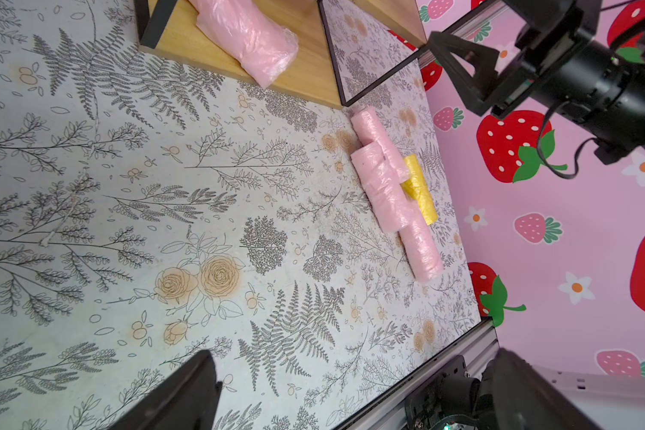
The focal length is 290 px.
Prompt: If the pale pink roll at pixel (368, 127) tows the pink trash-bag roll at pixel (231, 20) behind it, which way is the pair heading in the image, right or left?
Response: right

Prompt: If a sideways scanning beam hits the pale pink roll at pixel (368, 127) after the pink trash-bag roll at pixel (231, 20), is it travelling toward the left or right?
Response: right

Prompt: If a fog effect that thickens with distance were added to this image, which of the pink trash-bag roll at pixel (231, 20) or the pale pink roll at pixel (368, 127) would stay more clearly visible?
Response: the pink trash-bag roll

